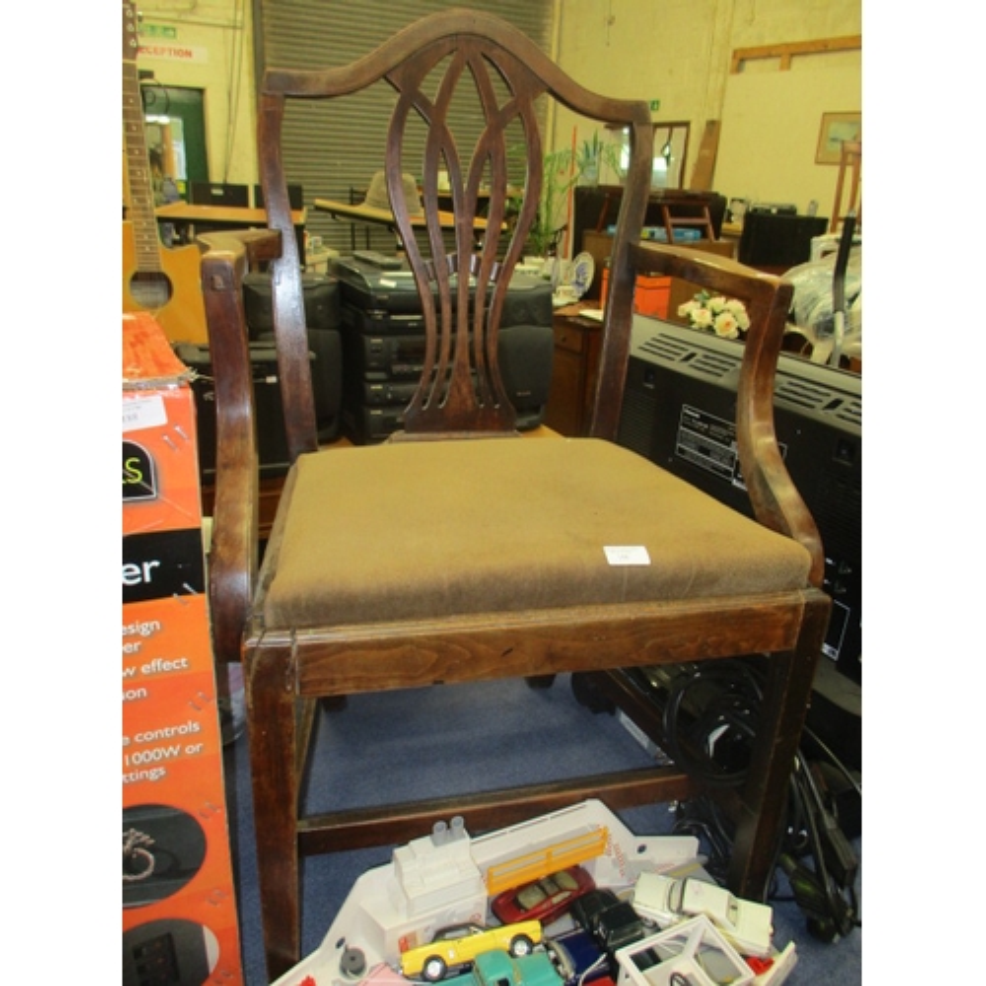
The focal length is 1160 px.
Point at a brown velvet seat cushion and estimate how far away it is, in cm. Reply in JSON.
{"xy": [507, 533], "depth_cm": 111.8}
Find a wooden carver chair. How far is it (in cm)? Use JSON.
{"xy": [488, 492], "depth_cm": 120.7}
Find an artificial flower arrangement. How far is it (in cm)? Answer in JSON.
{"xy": [716, 314], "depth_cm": 194.1}
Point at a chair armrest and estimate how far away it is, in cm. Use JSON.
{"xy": [231, 432], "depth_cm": 111.0}
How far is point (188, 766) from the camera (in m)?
1.14
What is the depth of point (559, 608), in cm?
110.9
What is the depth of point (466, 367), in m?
1.44
